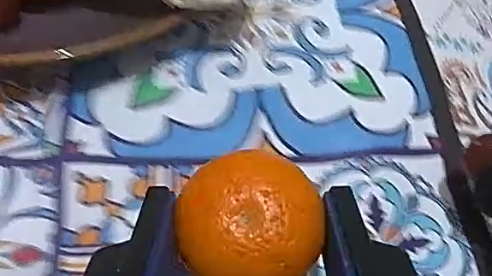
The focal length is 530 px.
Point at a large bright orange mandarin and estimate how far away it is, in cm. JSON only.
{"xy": [249, 214], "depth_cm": 10.4}
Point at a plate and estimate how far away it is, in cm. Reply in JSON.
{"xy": [115, 10], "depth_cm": 19.1}
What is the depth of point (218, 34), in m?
0.199
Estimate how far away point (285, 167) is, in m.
0.114
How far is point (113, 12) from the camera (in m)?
0.190
